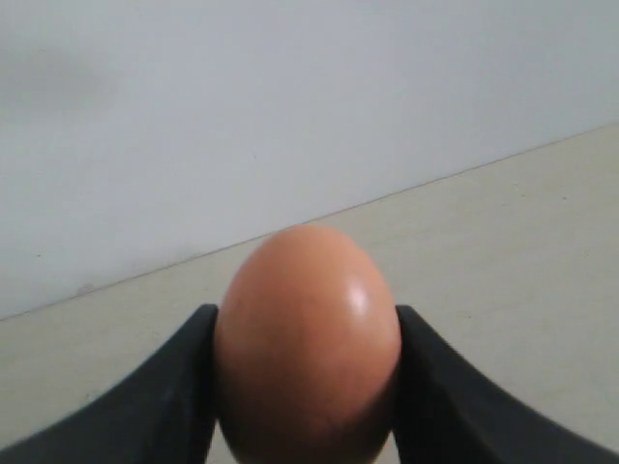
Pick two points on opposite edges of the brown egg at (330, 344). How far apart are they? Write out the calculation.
Physical size ≈ 3.7 cm
Edge pixels: (215, 344), (399, 344)
Apparent size = 399 − 215 = 184 px
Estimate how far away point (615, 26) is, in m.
0.418
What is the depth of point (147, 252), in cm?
48.5
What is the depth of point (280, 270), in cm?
9.5
